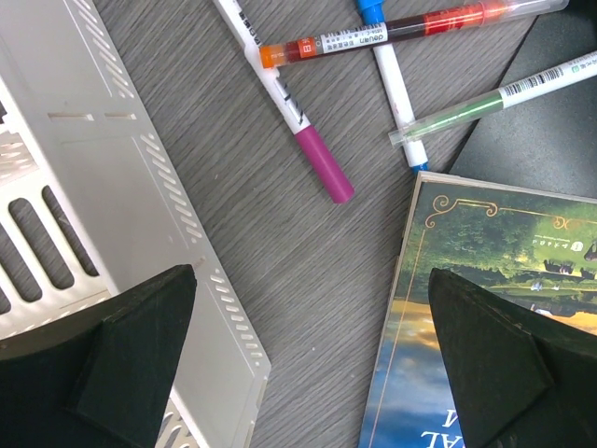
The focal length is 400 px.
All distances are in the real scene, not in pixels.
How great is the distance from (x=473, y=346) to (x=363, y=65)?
149 millimetres

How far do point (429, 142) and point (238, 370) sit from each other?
155 millimetres

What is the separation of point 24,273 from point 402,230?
8.97 inches

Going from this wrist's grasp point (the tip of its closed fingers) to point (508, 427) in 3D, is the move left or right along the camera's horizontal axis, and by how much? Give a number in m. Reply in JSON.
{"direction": "right", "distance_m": 0.043}

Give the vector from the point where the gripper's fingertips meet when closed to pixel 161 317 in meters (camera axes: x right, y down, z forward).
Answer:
(-0.044, 0.009, -0.029)

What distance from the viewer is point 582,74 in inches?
6.70

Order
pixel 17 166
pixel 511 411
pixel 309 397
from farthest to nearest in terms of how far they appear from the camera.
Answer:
pixel 309 397
pixel 17 166
pixel 511 411

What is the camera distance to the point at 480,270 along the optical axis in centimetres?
19.9

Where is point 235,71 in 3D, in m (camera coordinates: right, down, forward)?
(-0.032, -0.079, 0.209)

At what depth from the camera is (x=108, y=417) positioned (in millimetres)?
91

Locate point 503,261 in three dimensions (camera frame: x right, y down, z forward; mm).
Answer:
(102, 19, 196)

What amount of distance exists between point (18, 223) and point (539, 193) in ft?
0.935

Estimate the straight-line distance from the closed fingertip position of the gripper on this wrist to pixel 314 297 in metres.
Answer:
0.091

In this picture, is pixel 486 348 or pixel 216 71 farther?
pixel 216 71

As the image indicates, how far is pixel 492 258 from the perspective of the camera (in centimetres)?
19.6

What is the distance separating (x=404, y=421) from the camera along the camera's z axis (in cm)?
23.7

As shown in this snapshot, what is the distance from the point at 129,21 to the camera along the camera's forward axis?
208 millimetres

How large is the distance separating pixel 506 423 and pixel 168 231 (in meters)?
0.159

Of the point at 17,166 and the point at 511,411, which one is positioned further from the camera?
the point at 17,166

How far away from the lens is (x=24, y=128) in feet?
0.442

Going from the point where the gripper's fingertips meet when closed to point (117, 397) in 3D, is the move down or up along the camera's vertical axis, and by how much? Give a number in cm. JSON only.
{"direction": "down", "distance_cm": 2.1}

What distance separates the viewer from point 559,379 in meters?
0.068

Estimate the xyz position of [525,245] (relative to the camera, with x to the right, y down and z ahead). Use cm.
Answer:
(11.2, 1.0, 19.2)

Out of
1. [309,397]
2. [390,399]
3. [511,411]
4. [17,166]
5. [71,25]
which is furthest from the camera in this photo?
[309,397]

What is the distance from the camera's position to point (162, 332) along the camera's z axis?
121mm

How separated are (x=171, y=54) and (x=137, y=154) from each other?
0.189 ft

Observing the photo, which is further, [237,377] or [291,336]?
[291,336]
